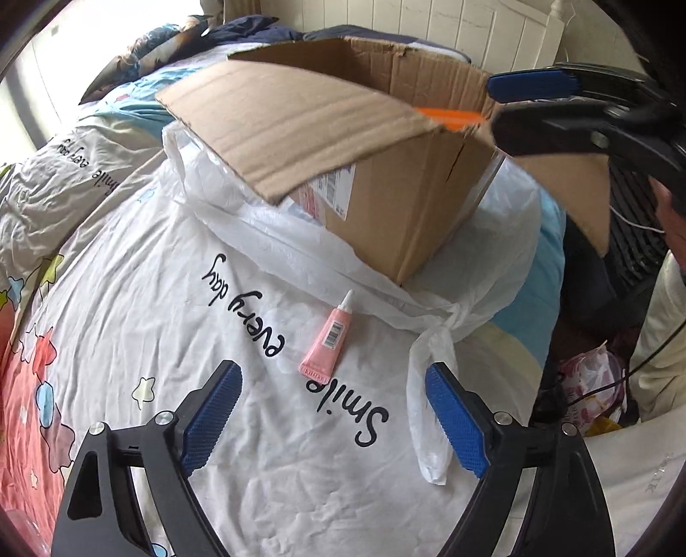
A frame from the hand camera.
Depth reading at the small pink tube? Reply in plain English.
The small pink tube lies at roughly 197 millimetres from the camera.
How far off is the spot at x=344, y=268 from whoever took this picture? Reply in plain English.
Looking through the camera, the spot at x=344, y=268 is about 223 millimetres away.
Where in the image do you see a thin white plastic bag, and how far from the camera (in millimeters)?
x=433, y=356, 183 millimetres
